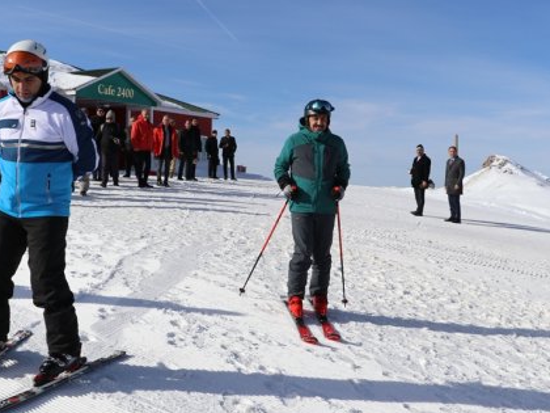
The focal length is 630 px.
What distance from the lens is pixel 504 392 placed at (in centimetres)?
486

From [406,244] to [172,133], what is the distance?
33.2 ft

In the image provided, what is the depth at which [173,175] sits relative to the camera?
25139mm

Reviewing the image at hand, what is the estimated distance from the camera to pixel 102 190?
1433 centimetres

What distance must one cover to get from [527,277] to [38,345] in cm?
776

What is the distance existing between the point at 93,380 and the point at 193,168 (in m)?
17.8

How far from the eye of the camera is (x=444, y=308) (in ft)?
23.0

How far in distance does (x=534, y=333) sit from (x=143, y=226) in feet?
18.4

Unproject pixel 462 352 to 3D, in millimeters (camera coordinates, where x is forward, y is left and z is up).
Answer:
(5623, -1606, -1260)

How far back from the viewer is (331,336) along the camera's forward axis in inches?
212

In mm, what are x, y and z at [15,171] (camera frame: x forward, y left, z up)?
(3565, 1523, 210)

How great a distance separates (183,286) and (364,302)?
192 centimetres

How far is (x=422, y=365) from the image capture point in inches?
202

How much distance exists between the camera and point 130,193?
47.3ft

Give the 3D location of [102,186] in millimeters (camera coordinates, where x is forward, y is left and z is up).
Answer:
(15073, 4203, 485)

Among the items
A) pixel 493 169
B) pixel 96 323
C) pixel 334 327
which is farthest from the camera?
pixel 493 169

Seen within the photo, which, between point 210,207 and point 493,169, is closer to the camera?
point 210,207

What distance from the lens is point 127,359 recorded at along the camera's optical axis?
13.6ft

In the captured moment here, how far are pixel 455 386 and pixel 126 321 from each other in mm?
2550

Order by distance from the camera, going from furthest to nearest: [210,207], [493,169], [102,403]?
[493,169], [210,207], [102,403]

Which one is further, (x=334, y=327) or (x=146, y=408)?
(x=334, y=327)

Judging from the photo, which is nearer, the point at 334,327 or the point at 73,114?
the point at 73,114

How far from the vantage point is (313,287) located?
229 inches
